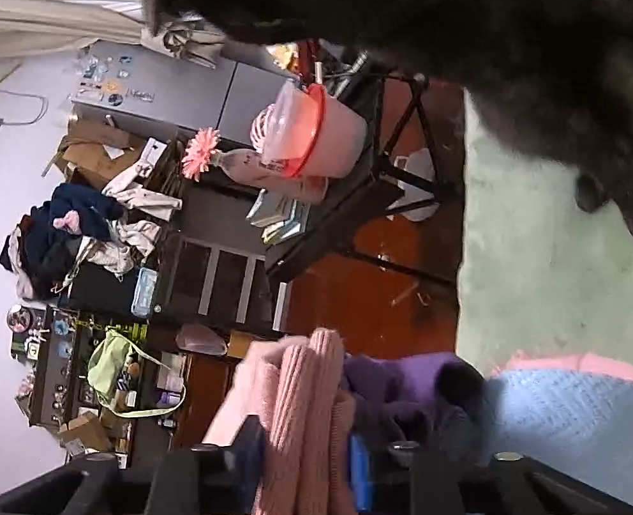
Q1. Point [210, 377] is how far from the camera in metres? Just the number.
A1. 2.16

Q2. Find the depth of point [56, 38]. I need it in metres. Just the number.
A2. 2.20

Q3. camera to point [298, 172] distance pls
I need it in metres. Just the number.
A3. 0.79

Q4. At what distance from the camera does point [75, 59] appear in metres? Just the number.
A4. 2.46

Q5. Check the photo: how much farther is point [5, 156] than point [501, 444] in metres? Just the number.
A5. 2.24

